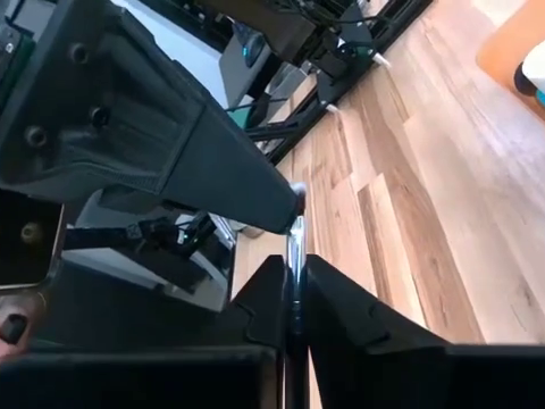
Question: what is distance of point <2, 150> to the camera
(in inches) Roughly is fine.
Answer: 4 in from the camera.

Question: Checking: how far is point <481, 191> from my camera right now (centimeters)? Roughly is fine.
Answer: The camera is 33 cm from point <481, 191>.

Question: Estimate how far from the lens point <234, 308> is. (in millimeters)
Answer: That's 71 mm.

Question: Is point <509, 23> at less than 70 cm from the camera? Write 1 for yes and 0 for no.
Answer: 1

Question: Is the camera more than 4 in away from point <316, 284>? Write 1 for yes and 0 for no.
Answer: 0

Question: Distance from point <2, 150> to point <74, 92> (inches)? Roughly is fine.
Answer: I'd say 1 in.

